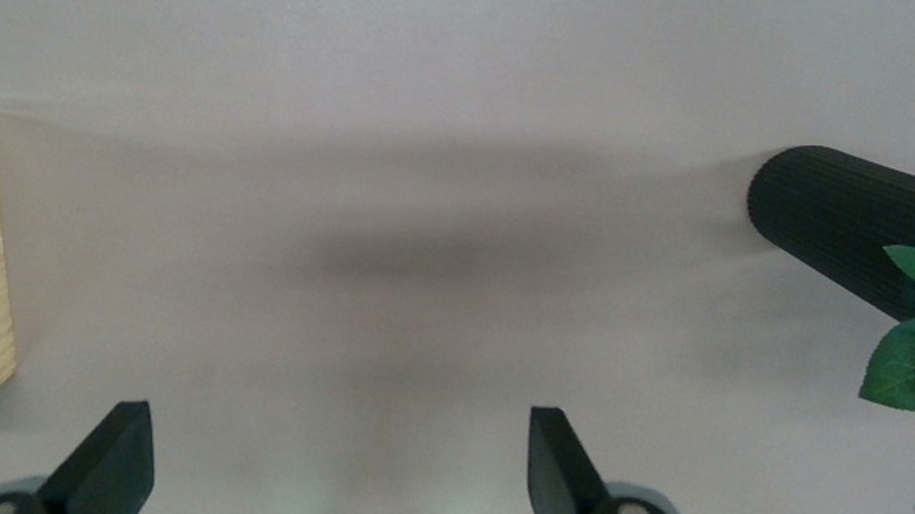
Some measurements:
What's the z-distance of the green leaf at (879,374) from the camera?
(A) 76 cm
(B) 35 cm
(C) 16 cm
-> (B)
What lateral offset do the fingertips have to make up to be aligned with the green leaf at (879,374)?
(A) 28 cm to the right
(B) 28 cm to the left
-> (A)
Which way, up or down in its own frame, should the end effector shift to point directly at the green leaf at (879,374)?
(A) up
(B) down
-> (B)
